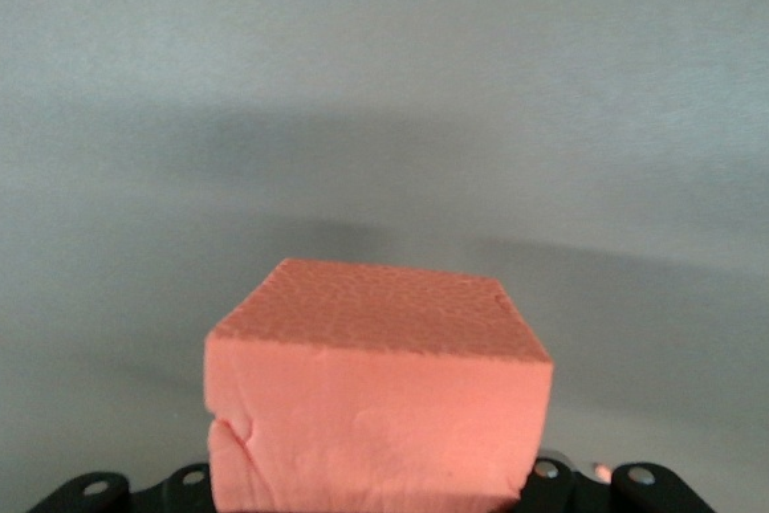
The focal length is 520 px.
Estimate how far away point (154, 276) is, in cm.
25.6
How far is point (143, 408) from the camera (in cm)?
27.3
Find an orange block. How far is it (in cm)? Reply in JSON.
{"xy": [375, 390], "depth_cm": 9.1}
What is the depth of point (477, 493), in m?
0.095
